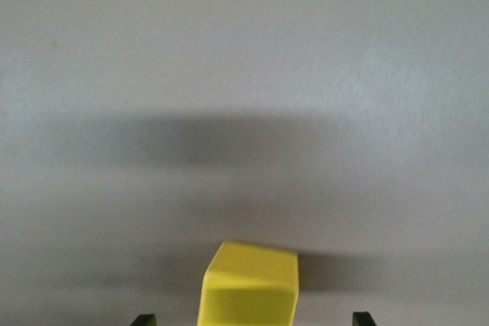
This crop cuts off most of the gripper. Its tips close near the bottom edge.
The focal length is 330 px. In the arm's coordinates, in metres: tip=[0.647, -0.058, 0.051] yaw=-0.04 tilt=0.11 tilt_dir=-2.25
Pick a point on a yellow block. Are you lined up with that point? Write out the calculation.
Yellow block: at (249, 296)
Spot straight below the gripper: (258, 305)
Error right in the image ≈ -0.004 m
Error up in the image ≈ 0.005 m
Image right, in the arm's axes = (cos(yaw), sin(yaw)) = (cos(-0.04), sin(-0.04)) = (0.999, -0.040)
Image up, in the arm's axes = (-sin(yaw), cos(yaw)) = (0.040, 0.999)
Move = error right * image right + error up * image up = -0.004 * (0.999, -0.040) + 0.005 * (0.040, 0.999) = (-0.004, 0.005) m
Target = tip + move = (0.647, -0.058) + (-0.004, 0.005) = (0.643, -0.053) m
Distance to move = sqrt((-0.004)^2 + 0.005^2) = 0.006 m
Lined up (within 0.02 m)? 0.006 < 0.02, so yes
